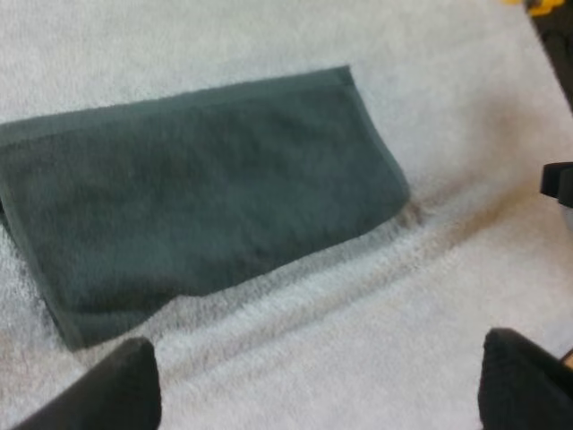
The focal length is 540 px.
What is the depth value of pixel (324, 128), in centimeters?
Roughly 45.1 cm.

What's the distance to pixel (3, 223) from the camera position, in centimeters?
Roughly 32.9 cm.

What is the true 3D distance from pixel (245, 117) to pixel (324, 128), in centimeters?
Roughly 7.1 cm.

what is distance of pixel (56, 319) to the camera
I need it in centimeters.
Roughly 33.3 cm.

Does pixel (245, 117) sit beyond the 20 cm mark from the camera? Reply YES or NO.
YES.

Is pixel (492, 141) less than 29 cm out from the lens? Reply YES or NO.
NO.

